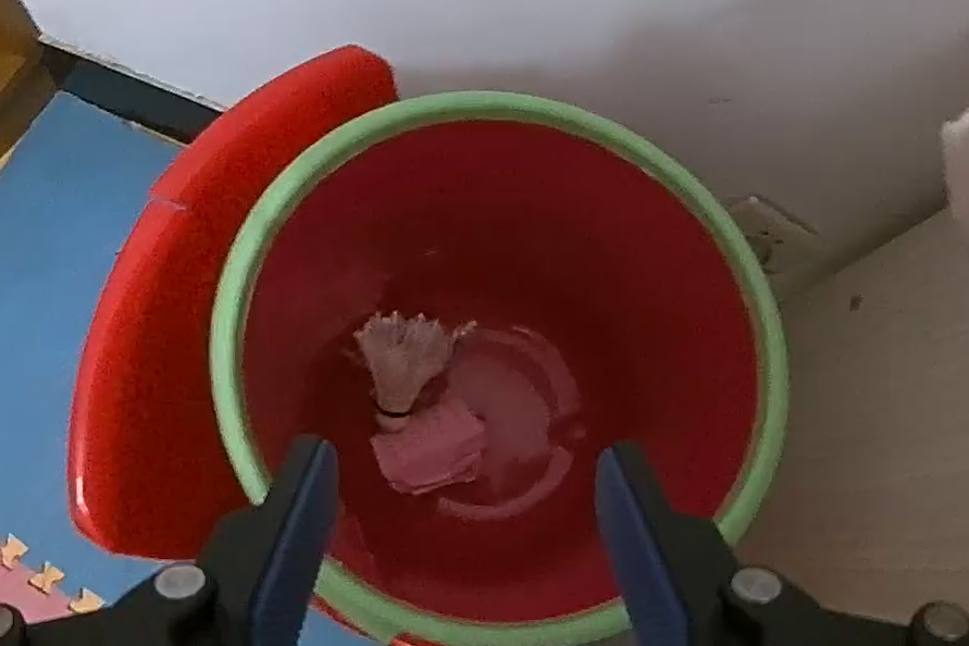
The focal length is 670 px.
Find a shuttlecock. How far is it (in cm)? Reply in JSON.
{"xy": [408, 353], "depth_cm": 44.8}
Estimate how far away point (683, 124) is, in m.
0.414
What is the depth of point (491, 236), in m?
0.406
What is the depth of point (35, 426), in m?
0.610
